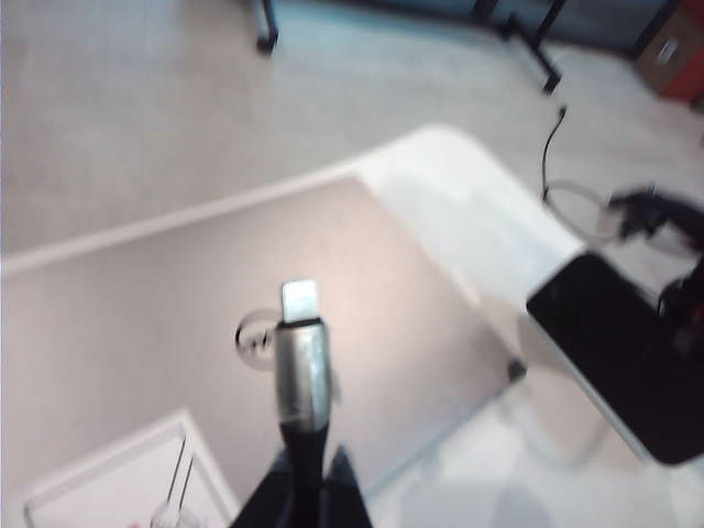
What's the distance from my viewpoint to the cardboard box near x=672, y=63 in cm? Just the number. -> 247
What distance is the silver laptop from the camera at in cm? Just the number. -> 29
